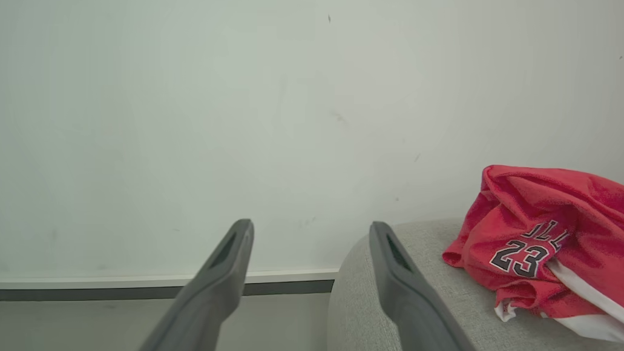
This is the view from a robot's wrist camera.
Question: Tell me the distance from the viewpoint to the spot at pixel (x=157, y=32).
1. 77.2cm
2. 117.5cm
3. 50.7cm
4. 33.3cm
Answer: 3. 50.7cm

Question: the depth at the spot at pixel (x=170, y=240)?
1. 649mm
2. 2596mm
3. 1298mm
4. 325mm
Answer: 1. 649mm

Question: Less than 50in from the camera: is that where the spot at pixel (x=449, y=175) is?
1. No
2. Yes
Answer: 2. Yes

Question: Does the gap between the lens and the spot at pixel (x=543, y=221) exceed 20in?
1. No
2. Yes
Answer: 1. No

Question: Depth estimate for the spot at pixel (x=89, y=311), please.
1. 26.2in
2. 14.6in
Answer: 1. 26.2in

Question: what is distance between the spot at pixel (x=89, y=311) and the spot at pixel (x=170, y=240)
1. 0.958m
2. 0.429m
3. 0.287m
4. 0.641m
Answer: 3. 0.287m

